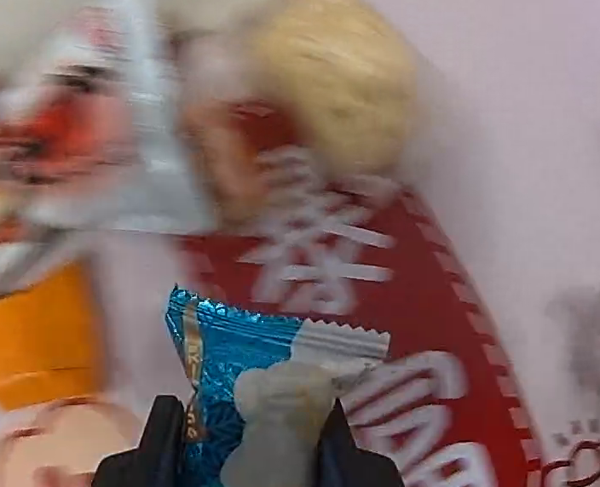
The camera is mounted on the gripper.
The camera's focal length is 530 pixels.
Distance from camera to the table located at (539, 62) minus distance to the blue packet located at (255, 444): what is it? 14.8 centimeters farther.
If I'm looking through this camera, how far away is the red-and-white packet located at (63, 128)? Roughly 14.5 centimeters from the viewpoint.
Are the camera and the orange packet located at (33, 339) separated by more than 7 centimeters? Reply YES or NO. YES.
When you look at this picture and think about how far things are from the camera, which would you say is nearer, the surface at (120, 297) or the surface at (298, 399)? The surface at (298, 399) is closer.
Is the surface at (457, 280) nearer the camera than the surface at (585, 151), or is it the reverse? It's the surface at (457, 280).
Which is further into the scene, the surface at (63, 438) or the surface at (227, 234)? Farther: the surface at (227, 234)
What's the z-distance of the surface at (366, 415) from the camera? Maybe 17.1 centimeters.
